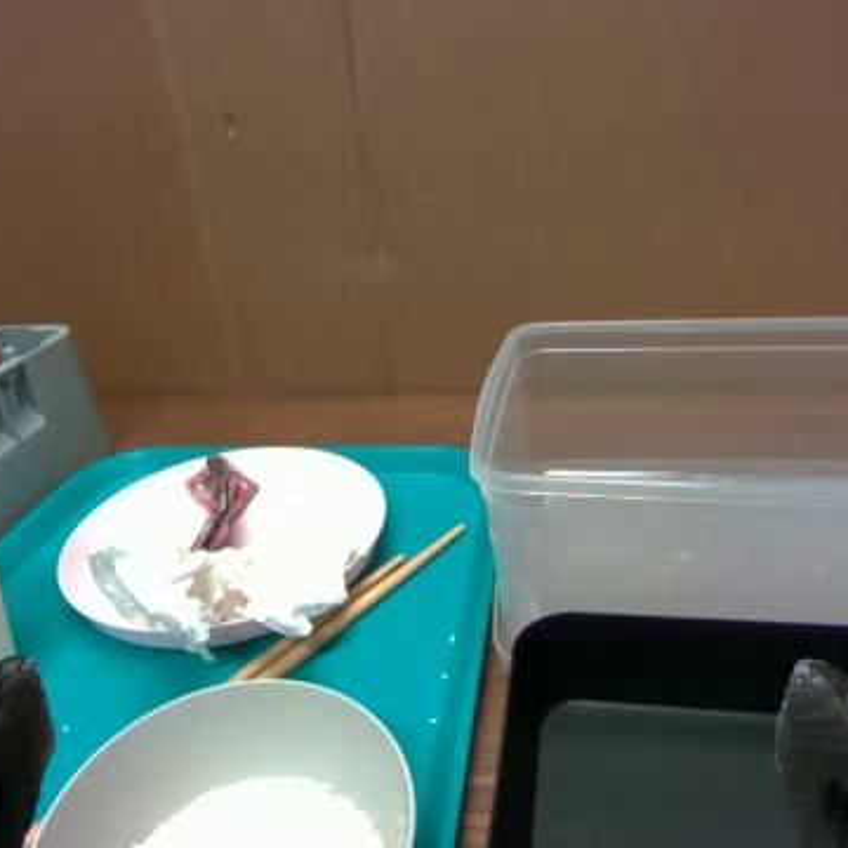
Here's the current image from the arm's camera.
[request] Could you estimate how far the chopstick at x=373, y=597 is from the fingertips of the gripper (m)?
[reply] Around 0.310 metres
[request] Determine if the end effector, advanced 0.07 metres along its pointing direction, would still be short of the white bowl at x=262, y=729.
[reply] Yes
[request] Could you tell me the side and height adjustment to line the gripper up with the white bowl at x=262, y=729 (m)?
[reply] 0.057 metres to the left, 0.155 metres down
